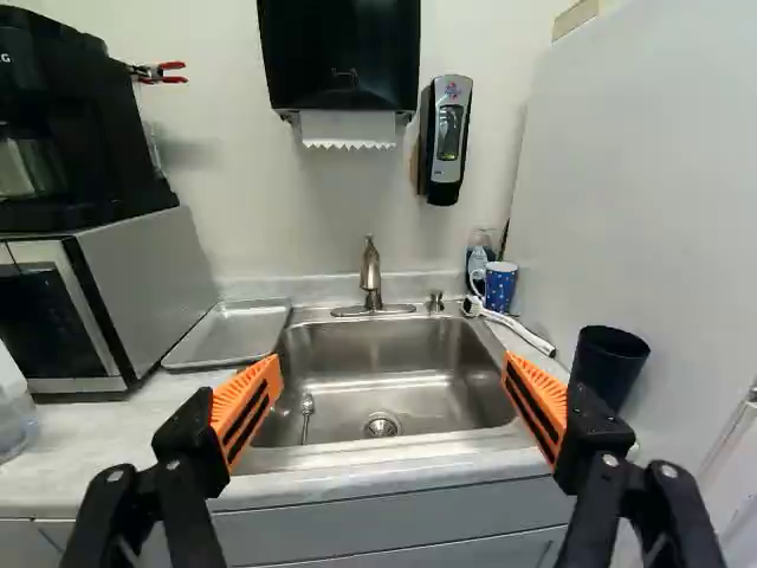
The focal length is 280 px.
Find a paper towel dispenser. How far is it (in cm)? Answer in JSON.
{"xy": [335, 53], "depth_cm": 51.2}
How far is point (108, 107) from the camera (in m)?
0.519
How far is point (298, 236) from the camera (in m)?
0.871
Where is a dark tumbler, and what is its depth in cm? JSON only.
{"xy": [610, 355], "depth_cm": 39.0}
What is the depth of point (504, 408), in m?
0.576
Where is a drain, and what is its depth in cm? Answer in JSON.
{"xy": [382, 425], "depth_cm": 75.1}
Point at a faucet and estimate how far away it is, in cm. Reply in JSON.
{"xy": [374, 307], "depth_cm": 84.8}
